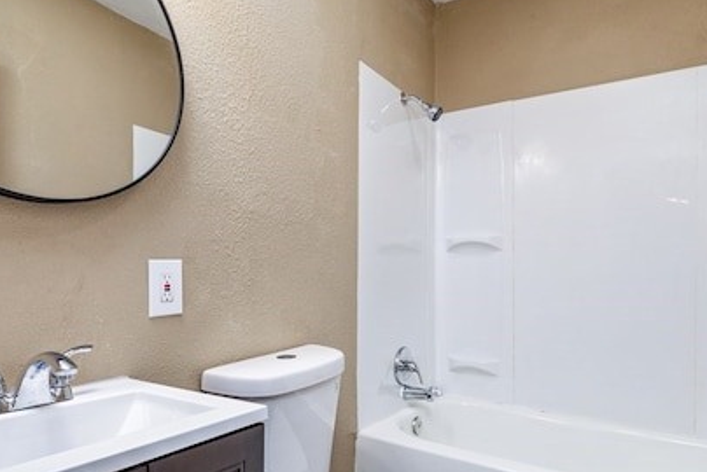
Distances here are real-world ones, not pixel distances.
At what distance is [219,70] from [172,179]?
350 millimetres

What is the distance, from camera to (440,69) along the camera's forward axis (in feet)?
8.52

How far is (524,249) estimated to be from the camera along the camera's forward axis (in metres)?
2.24

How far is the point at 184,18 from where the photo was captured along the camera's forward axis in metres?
1.26

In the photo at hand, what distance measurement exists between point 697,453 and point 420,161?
165 cm

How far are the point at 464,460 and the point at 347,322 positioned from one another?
64 cm

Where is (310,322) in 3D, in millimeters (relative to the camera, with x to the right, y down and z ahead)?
(-148, 303, 1630)

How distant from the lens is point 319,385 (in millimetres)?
1311

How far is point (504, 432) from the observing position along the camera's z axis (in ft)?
7.02

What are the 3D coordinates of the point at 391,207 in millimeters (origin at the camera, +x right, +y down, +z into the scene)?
(164, -119, 2130)

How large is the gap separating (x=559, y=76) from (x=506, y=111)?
0.26 meters

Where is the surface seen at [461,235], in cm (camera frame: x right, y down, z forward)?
(54, 0, 241)

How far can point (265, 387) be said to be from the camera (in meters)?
1.16

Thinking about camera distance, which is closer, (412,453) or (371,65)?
(412,453)

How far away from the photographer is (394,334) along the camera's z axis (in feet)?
6.94

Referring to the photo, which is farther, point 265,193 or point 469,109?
point 469,109

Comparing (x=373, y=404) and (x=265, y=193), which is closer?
(x=265, y=193)

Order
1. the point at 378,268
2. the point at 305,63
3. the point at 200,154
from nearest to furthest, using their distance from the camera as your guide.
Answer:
the point at 200,154, the point at 305,63, the point at 378,268

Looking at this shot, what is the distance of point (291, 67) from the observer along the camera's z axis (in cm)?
161

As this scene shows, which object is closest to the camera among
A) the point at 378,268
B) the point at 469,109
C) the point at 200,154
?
the point at 200,154

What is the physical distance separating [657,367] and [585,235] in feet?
2.00

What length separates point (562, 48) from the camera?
7.44 feet

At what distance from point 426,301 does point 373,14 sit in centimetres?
130
